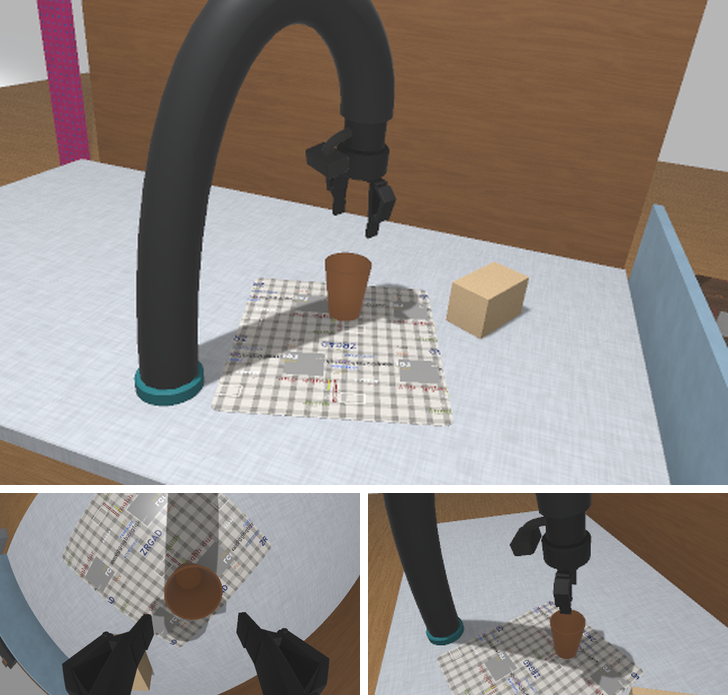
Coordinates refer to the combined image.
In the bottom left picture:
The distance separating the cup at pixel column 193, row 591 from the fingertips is 15 centimeters.
